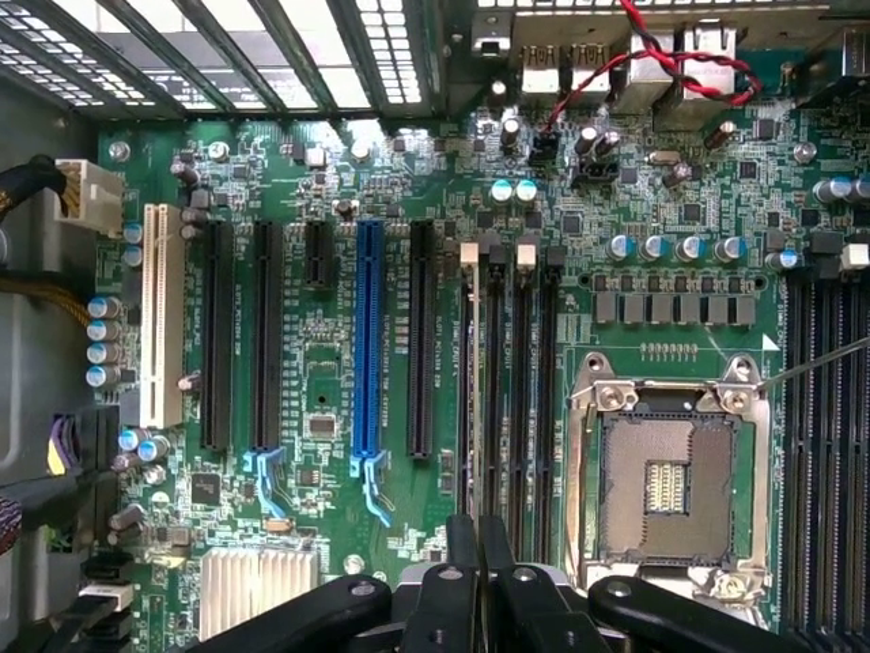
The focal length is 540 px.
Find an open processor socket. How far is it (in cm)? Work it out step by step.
Position in the image: (666, 476)
Edge pixels: (567, 486), (768, 488)
Size in pixels = sqrt((768 - 567)^2 + (488 - 486)^2) = 201 px
Real size: about 7.7 cm
Distance = focal length * real size / size in pixels = 540 * 7.7 / 201 = 20.7 cm
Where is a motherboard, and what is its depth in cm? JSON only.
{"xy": [340, 177], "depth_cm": 21.5}
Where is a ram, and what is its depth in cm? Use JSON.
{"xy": [472, 408], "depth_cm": 20.8}
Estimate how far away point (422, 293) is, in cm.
20.8
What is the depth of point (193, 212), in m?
0.207
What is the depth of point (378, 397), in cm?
21.0
